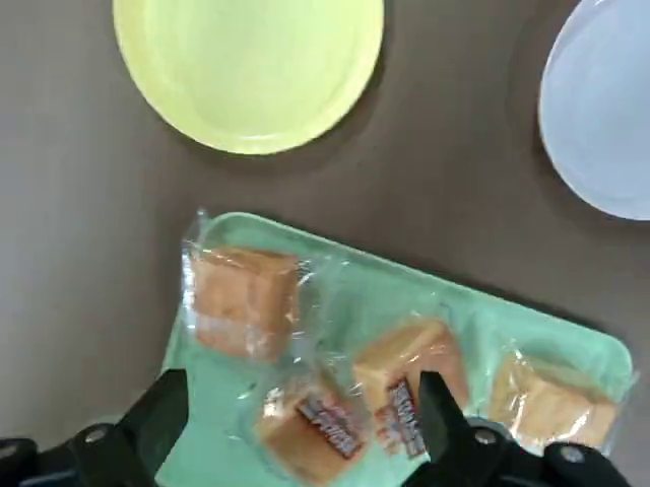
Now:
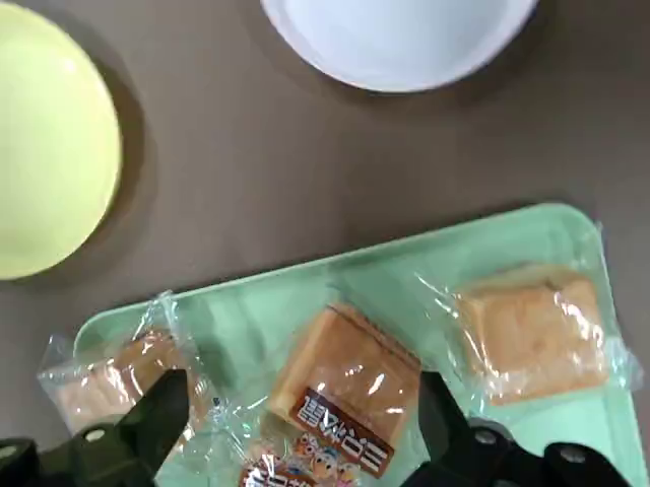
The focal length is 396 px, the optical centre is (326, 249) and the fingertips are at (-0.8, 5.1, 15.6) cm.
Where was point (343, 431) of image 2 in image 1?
[410, 418]
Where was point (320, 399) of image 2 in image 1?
[407, 386]
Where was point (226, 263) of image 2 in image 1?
[372, 236]
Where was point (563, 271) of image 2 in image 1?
[594, 388]
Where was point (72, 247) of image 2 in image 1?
[267, 148]
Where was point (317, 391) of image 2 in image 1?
[407, 377]
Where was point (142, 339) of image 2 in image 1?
[277, 259]
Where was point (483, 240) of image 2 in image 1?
[549, 331]
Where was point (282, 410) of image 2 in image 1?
[380, 382]
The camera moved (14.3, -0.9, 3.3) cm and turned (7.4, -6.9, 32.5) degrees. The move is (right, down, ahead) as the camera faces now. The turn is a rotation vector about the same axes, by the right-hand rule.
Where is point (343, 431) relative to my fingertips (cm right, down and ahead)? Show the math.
Match in image 1: (410, 418)
Lens distortion: small
Corrected for the turn = (410, 418) rotated by (-7.4, 6.9, -32.5) degrees = (568, 394)
Shift in x = 568 − 343 = 225 px
Pixels from centre = 568 − 326 = 242 px
Depth = (focal length × move right − pixels from centre × move ahead) ÷ shift = (396 × 14.3 − 242 × 3.3) ÷ 225 = (5662.8 − 798.6) ÷ 225 = 4864.2 ÷ 225 = 21.6 cm
Right of the camera ≈ 0.9 cm
Down from the camera ≈ 10.1 cm
From the fingertips = (right, down, depth) − fingertips = (0.9, 10.1, 21.6) − (-0.8, 5.1, 15.6) = (1.7, 5.0, 6.0) cm
Between the fingers? no
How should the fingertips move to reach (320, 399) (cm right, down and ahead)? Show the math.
Match in image 1: (407, 386)
Lens distortion: small
Corrected for the turn = (407, 386) rotated by (-7.4, 6.9, -32.5) degrees = (543, 364)
Shift in x = 543 − 320 = 223 px
Pixels from centre = 543 − 326 = 217 px
Depth = (focal length × move right − pixels from centre × move ahead) ÷ shift = (396 × 14.3 − 217 × 3.3) ÷ 223 = (5662.8 − 716.1) ÷ 223 = 4946.7 ÷ 223 = 22.2 cm
Right of the camera = (x − centre x) × depth ÷ focal length = (320 − 326) × 22.2 ÷ 396 = -0.3 cm
Down from the camera = (y − centre y) × depth ÷ focal length = (399 − 249) × 22.2 ÷ 396 = 8.4 cm
From the fingertips = (right, down, depth) − fingertips = (-0.3, 8.4, 22.2) − (-0.8, 5.1, 15.6) = (0.5, 3.3, 6.6) cm
Between the fingers? no
